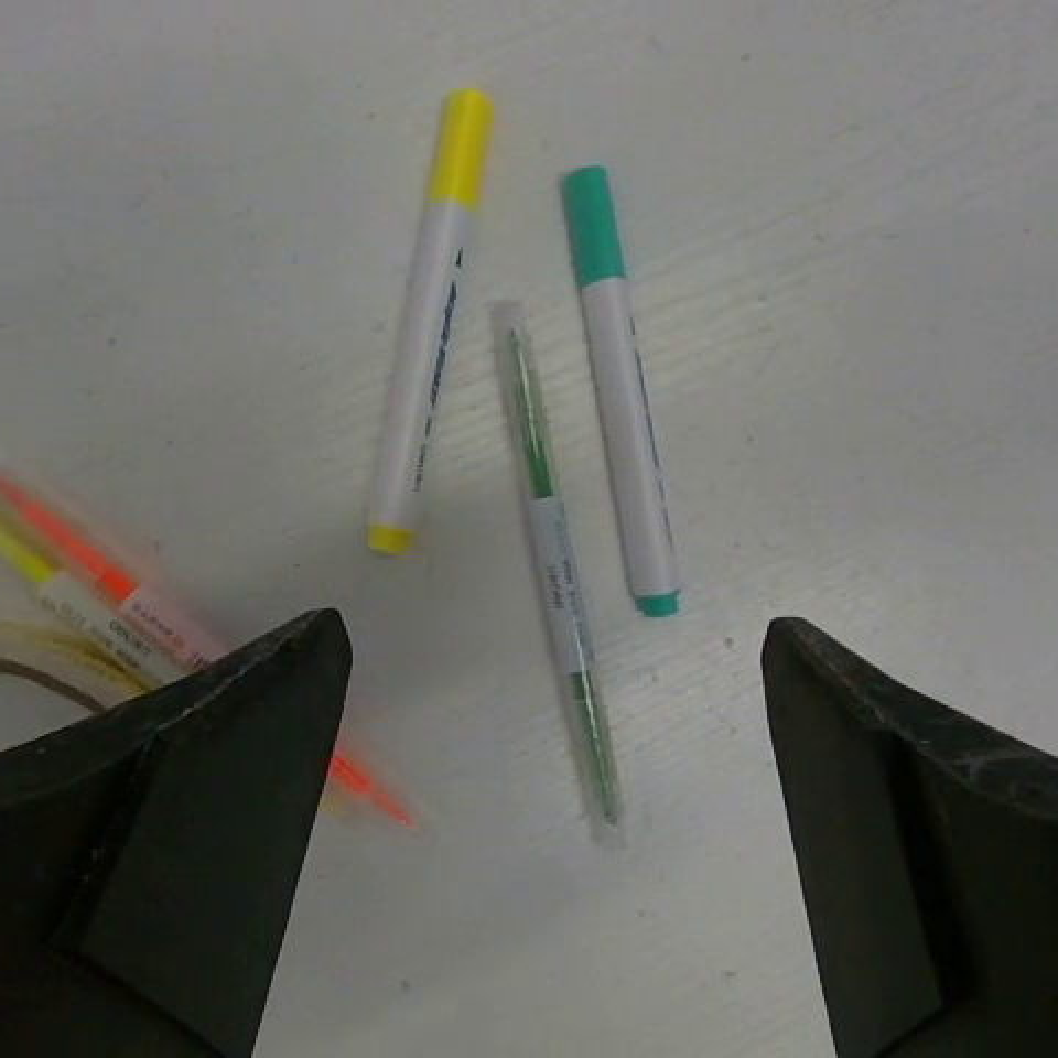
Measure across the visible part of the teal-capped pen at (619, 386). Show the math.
True span ≈ 12.3 cm
Opposite edges: (582, 167), (659, 615)
Apparent span = √((659 - 582)² + (615 - 167)²) = 455 px
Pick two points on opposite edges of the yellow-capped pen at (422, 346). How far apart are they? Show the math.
True span ≈ 12.4 cm
Opposite edges: (383, 551), (473, 88)
Apparent span = √((473 - 383)² + (551 - 88)²) = 472 px
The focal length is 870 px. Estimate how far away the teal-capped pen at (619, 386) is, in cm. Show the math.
Depth = focal length × true span / apparent span = 870 × 12.3 / 455 = 23.5 cm
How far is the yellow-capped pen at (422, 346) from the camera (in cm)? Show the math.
Depth = focal length × true span / apparent span = 870 × 12.4 / 472 = 22.9 cm
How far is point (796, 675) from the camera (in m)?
0.125
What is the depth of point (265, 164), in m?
0.224
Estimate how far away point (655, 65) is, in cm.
24.0
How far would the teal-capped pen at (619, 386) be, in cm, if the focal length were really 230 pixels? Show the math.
Depth = focal length × true span / apparent span = 230 × 12.3 / 455 = 6.2 cm
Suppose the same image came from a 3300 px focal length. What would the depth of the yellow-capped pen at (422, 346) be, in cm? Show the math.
Depth = focal length × true span / apparent span = 3300 × 12.4 / 472 = 86.7 cm
